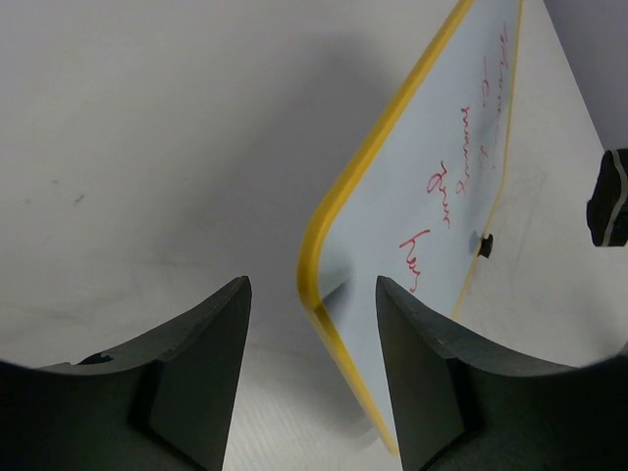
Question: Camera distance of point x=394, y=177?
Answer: Roughly 6.9 in.

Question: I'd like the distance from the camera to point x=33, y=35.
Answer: That's 10.6 in.

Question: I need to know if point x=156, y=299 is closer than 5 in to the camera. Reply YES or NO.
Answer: NO

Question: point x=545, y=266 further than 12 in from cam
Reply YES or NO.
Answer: YES

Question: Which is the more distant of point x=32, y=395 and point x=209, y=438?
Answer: I'd go with point x=209, y=438.

